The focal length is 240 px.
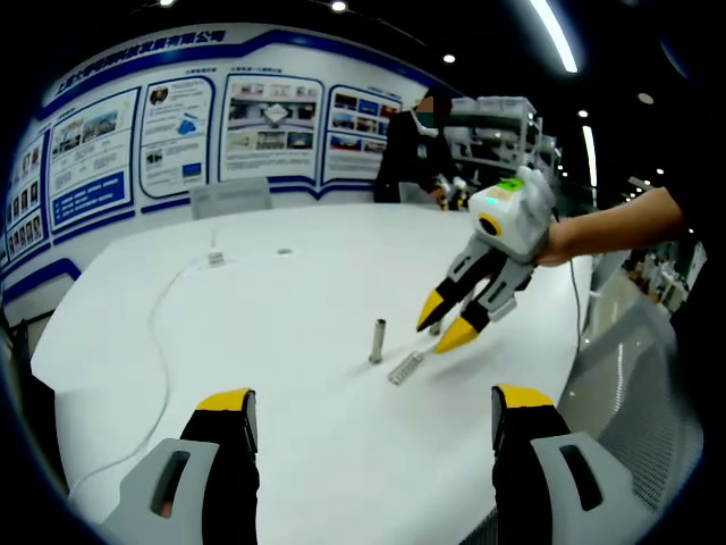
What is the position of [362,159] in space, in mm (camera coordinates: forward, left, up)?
(2437, 91, 1311)

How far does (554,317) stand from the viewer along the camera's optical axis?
1.282ft

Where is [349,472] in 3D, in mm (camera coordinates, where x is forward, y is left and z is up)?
(149, 17, -160)

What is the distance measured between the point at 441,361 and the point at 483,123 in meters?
3.000

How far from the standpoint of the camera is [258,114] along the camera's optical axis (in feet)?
5.217

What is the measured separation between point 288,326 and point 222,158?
80.86 inches

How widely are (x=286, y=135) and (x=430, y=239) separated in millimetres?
1870

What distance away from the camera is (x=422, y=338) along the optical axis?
0.321 m

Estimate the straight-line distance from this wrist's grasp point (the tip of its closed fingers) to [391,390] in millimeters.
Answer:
139

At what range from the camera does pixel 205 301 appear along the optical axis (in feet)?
1.104

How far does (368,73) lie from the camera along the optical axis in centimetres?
193.5

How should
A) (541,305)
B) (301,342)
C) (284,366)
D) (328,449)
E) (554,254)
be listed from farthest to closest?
(541,305) → (301,342) → (284,366) → (554,254) → (328,449)

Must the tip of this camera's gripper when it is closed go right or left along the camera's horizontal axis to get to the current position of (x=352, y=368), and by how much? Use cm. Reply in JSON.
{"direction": "left", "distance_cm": 2.5}

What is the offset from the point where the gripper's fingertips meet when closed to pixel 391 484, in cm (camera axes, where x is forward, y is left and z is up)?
(2.6, -1.4, -10.9)

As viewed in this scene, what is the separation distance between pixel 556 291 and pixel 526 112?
219.6cm

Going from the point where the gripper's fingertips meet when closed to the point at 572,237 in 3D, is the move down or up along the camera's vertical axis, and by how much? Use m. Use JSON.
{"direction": "up", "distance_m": 0.104}

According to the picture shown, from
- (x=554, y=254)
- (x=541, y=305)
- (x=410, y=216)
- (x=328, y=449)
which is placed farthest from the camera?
(x=410, y=216)

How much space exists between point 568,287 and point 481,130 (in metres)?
3.741

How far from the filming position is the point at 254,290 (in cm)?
39.0

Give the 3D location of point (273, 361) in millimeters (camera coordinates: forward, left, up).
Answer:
(254, 114, -98)

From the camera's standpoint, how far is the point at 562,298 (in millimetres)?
477

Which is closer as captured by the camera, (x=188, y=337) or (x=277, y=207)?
(x=188, y=337)

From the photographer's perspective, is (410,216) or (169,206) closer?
(410,216)

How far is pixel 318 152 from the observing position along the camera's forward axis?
2.120 metres

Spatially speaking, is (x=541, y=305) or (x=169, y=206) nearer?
(x=541, y=305)

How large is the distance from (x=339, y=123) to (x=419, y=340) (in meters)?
2.460

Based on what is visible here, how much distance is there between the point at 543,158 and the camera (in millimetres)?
2445
